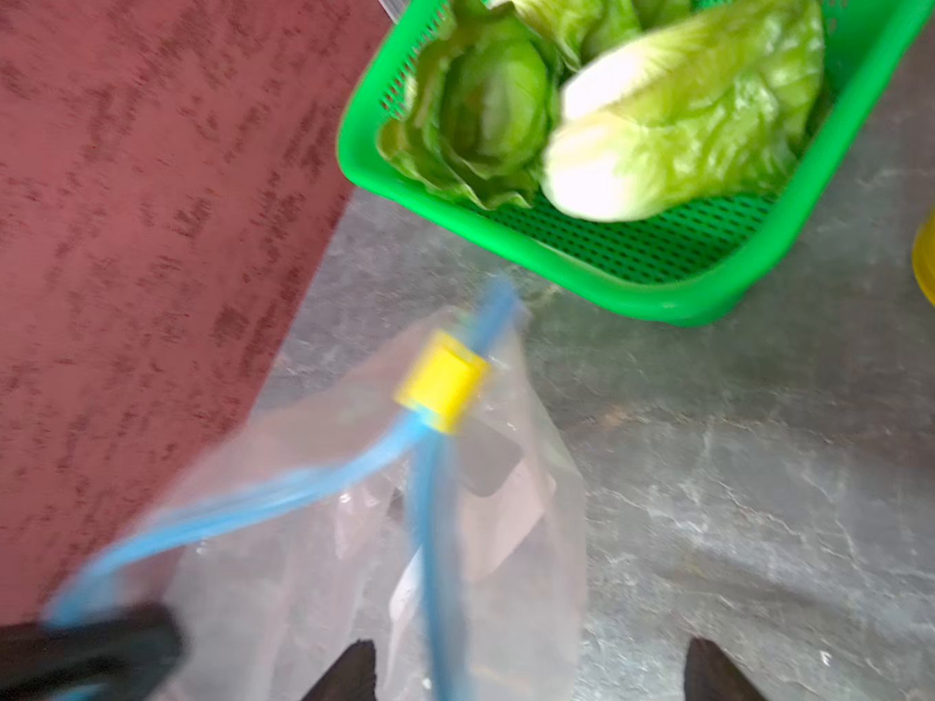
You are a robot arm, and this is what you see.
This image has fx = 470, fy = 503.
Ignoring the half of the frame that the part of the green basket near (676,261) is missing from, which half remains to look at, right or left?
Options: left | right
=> right
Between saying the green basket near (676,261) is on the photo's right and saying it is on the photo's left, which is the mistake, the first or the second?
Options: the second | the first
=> the second
